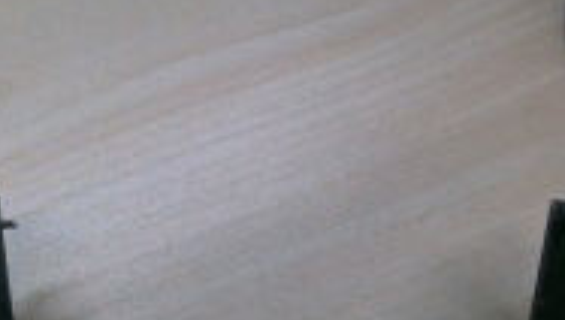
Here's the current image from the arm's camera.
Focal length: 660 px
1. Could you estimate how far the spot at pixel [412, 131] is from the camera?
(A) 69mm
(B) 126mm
(B)
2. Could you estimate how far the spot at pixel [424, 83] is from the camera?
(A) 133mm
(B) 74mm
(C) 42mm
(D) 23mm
(A)
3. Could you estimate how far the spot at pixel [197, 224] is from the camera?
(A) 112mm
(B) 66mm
(A)
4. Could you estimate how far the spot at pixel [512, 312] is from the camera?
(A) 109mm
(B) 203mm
(A)
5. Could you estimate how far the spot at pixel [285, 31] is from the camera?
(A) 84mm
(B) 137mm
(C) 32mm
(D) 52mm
(B)
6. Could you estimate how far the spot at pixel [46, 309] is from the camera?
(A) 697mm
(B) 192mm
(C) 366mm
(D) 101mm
(D)
